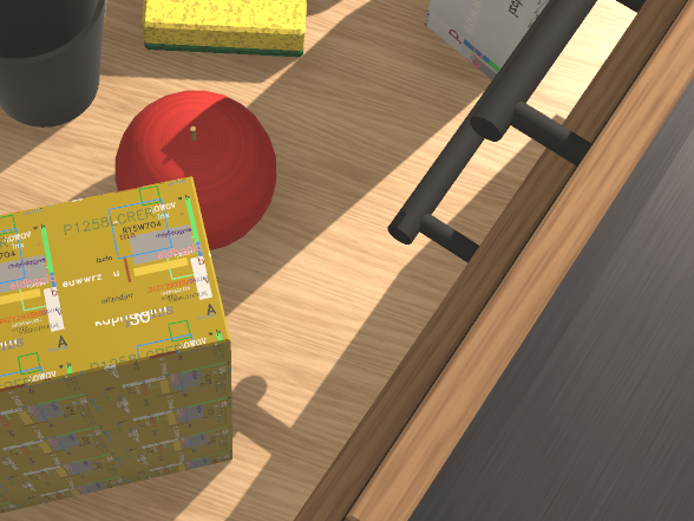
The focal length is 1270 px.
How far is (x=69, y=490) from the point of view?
0.590 m

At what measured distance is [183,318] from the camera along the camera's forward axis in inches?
17.01

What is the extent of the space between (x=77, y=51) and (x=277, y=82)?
0.130 metres

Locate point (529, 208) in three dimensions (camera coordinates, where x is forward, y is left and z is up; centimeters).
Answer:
(43.9, -6.2, 1.8)

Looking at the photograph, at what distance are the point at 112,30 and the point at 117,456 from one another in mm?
258

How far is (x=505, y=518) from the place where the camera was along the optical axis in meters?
0.391

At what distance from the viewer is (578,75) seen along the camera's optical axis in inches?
27.84

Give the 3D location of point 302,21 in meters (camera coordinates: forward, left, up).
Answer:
(0.675, 0.023, 0.127)

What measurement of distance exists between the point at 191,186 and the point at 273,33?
0.243 metres

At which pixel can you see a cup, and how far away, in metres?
(26, 24), 0.674 metres

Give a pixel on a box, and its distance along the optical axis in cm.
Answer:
(8, 357), 42.2 cm

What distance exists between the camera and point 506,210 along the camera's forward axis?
17.23 inches

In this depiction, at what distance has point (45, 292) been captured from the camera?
43.1 centimetres

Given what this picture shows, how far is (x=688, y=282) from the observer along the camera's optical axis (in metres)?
0.423

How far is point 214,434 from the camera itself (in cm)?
55.6

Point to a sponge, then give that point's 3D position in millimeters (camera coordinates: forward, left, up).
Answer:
(226, 1), at (675, 64, 138)
